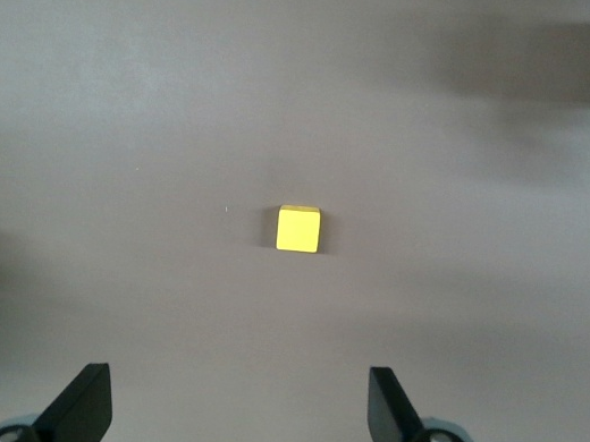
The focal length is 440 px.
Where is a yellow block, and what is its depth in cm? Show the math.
Location: (298, 222)
Opposite edges: (296, 251), (300, 207)
Span in the image = √((300 - 296)² + (251 - 207)²) = 44 px
Physical span ≈ 5.4 cm
Distance from the camera = focal length · physical span / span in the image = 440 · 5.4 / 44 = 54.0 cm
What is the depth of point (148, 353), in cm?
62.7
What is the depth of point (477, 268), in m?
0.575
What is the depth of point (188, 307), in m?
0.612
